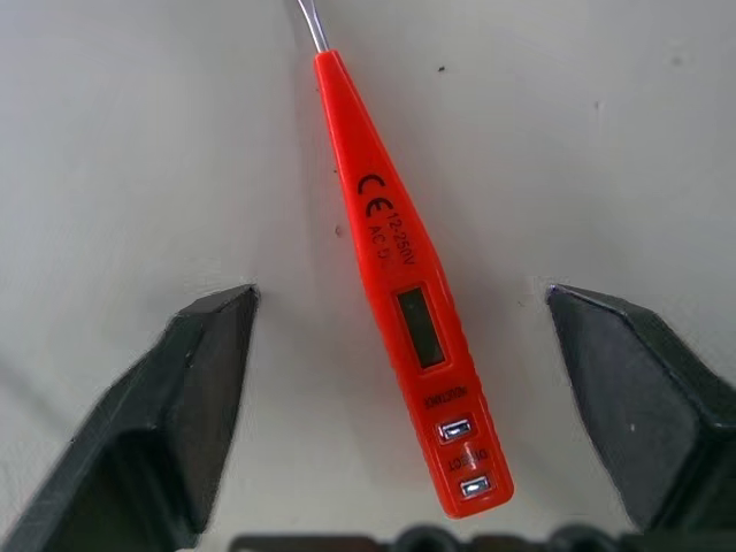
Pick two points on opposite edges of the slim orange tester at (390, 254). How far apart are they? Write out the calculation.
Actual size ≈ 1.5 cm
Edge pixels: (360, 265), (429, 242)
Size in the image = sqrt((429 - 360)^2 + (265 - 242)^2) = 73 px
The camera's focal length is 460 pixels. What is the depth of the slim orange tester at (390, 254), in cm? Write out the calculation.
Depth = focal length * actual size / size in the image = 460 * 1.5 / 73 = 9.5 cm
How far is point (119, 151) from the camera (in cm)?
9.0
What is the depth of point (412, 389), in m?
0.094
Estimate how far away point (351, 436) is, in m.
0.099
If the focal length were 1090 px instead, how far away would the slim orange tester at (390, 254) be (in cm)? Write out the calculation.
Depth = focal length * actual size / size in the image = 1090 * 1.5 / 73 = 22.4 cm
